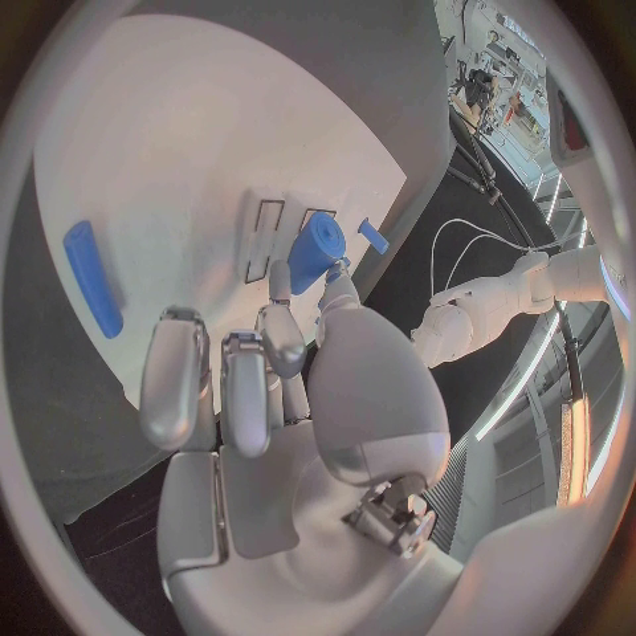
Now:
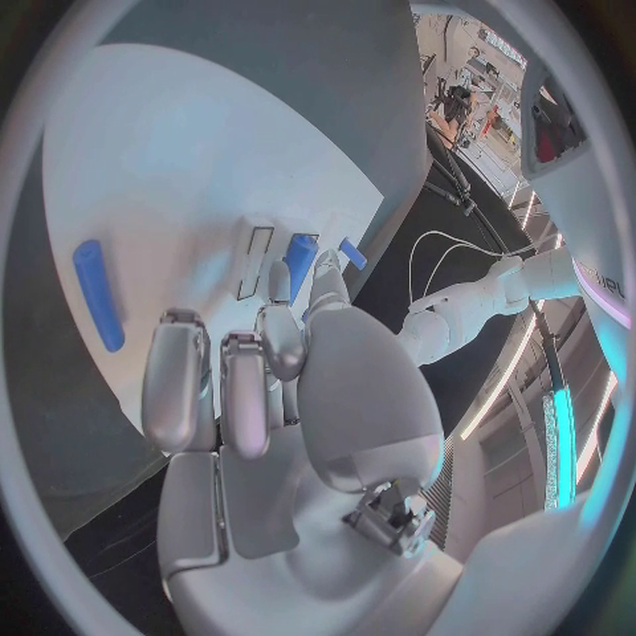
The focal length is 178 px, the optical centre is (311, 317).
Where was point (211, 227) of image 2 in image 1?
[212, 202]
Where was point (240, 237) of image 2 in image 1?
[247, 214]
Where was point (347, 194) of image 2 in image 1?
[368, 171]
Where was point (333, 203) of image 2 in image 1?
[352, 180]
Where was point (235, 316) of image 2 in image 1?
[242, 301]
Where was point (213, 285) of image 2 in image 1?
[219, 267]
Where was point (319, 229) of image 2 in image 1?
[337, 206]
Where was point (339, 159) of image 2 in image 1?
[358, 131]
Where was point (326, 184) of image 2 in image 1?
[344, 158]
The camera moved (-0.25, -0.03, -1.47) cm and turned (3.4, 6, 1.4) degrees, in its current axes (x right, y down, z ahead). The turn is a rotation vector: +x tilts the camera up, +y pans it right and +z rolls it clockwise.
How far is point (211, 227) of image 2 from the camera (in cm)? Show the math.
Match in image 1: (212, 202)
Lens distortion: too large to triangulate
Depth by eye ≈ 9.0 cm
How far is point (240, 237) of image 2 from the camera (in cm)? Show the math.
Match in image 1: (247, 214)
Lens distortion: too large to triangulate
Depth by eye ≈ 11.1 cm
